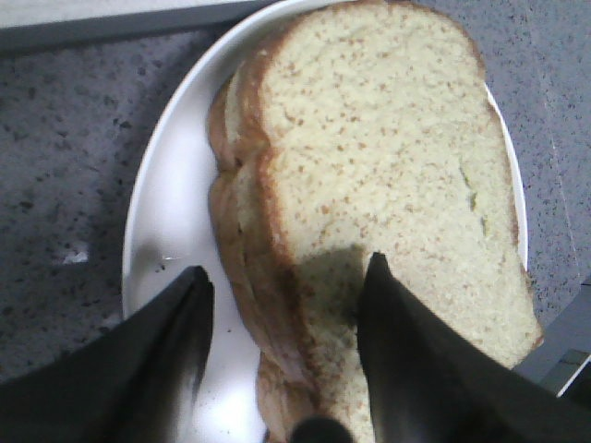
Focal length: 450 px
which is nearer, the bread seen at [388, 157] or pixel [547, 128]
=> Between the bread seen at [388, 157] and pixel [547, 128], the one that comes first in depth is the bread seen at [388, 157].
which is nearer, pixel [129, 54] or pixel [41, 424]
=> Between pixel [129, 54] and pixel [41, 424], the one that comes first in depth is pixel [41, 424].
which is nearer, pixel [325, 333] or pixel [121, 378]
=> Between pixel [325, 333] and pixel [121, 378], the one that comes first in depth is pixel [121, 378].
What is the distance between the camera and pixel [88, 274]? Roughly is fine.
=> The estimated depth of pixel [88, 274] from the camera is 129 mm.
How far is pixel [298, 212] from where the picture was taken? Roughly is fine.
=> The camera is separated from pixel [298, 212] by 121 mm.
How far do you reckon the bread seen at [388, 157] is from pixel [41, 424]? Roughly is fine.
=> The actual distance between the bread seen at [388, 157] and pixel [41, 424] is close to 110 mm.
